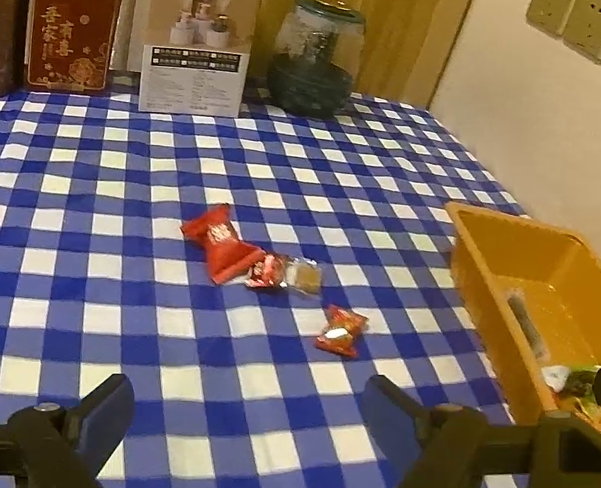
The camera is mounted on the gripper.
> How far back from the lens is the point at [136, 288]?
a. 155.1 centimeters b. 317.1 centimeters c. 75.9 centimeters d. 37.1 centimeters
d.
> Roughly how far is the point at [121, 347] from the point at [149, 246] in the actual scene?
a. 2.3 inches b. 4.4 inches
b.
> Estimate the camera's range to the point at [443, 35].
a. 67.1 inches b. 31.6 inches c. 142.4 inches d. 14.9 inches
b.
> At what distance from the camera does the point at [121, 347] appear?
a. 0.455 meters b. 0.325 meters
b.
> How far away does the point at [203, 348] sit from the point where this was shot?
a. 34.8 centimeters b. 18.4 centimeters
a.
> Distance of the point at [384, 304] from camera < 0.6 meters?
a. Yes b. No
a.
